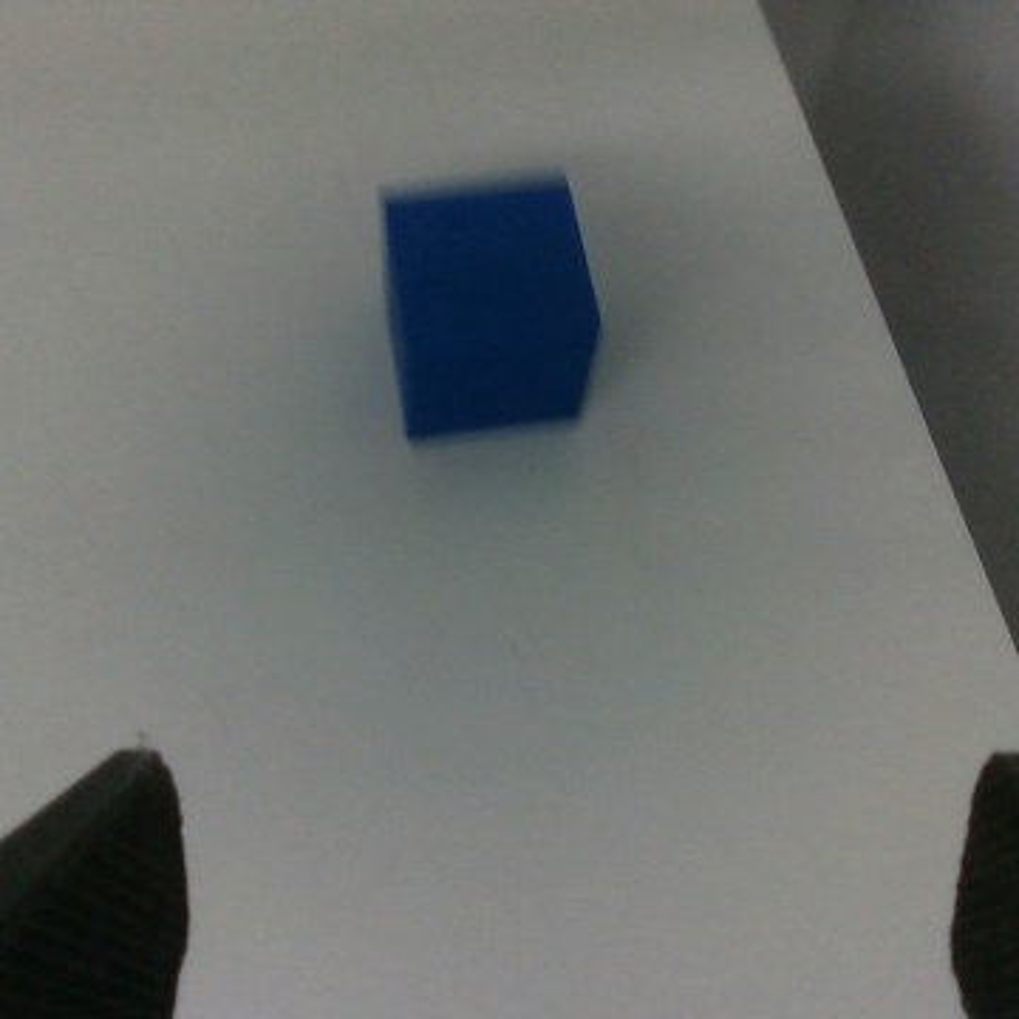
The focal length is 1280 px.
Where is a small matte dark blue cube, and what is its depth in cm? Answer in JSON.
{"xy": [488, 281], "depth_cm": 32.0}
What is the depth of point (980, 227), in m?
0.54
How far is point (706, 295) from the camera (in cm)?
38.2
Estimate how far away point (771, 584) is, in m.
0.34
